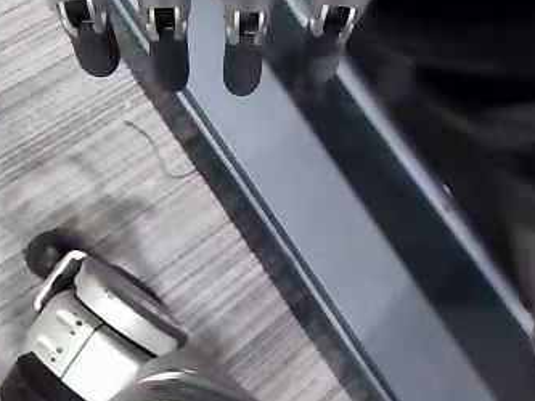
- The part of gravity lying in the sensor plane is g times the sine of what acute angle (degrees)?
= 22
